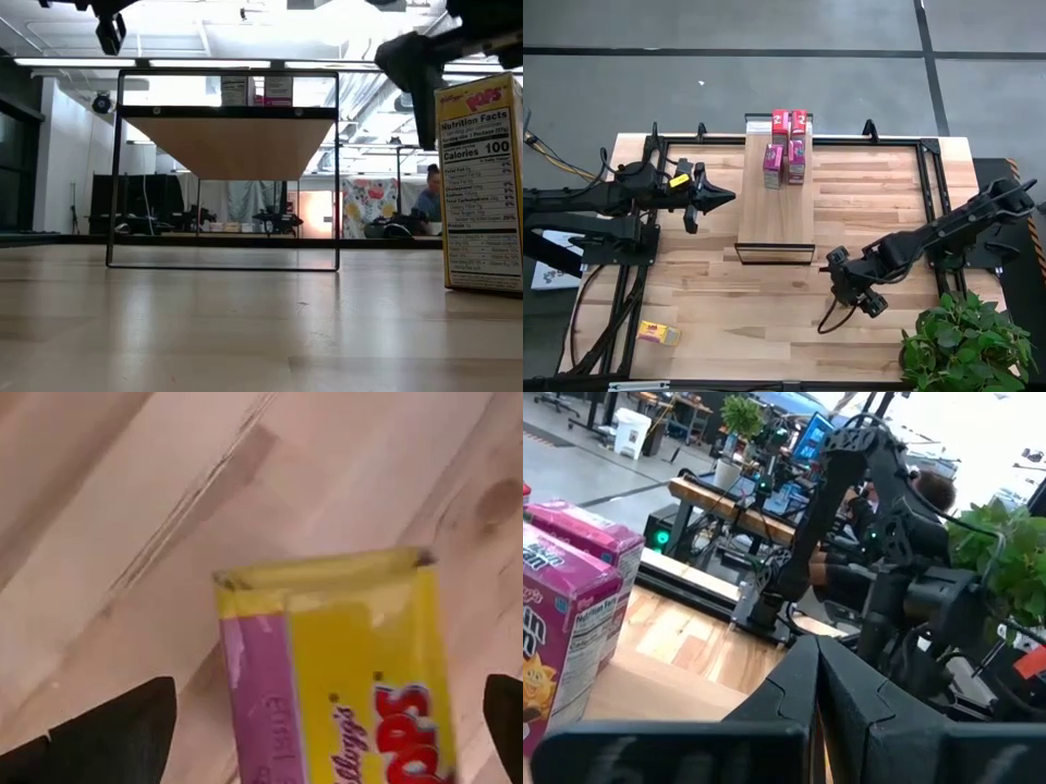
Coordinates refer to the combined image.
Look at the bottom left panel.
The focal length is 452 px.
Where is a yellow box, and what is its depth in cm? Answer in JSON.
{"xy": [361, 712], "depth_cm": 7.7}
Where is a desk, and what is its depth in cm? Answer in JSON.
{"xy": [21, 519], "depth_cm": 19.5}
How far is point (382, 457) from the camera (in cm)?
20.8
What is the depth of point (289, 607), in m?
0.078
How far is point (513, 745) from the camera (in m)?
0.094
